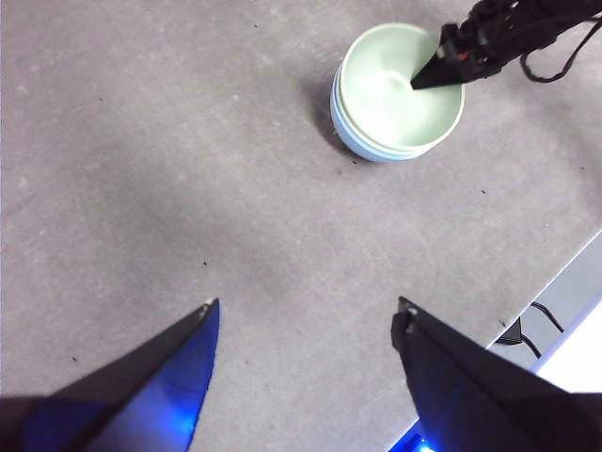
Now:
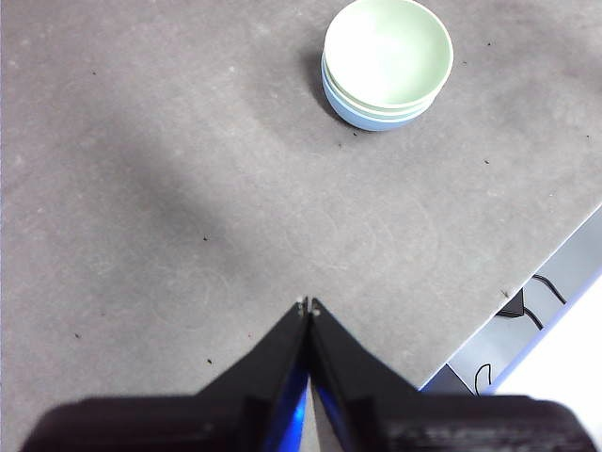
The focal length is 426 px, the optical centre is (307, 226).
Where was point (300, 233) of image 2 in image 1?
[299, 258]
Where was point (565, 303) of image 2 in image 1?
[563, 331]
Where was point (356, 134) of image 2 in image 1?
[355, 162]
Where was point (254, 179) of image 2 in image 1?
[255, 204]
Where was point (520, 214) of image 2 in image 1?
[517, 243]
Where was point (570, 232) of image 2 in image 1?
[566, 262]
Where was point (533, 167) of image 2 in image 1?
[529, 197]
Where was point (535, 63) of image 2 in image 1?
[530, 96]
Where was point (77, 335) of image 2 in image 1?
[74, 359]
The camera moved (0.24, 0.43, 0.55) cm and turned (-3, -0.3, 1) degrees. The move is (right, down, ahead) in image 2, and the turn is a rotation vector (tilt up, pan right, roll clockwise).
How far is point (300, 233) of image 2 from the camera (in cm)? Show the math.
Same point in image 1: (299, 258)
Lens distortion: small
Corrected for the turn = (299, 258) rotated by (3, 0.3, -1) degrees = (302, 236)
Shift in y = 236 − 233 = 3 px, too small to triangulate
Depth ≈ 47.0 cm
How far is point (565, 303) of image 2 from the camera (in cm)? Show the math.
Same point in image 1: (563, 331)
Lens distortion: small
Corrected for the turn = (563, 331) rotated by (3, 0.3, -1) degrees = (565, 303)
Shift in x = 565 − 565 = 0 px, too small to triangulate
Depth ≈ 51.0 cm
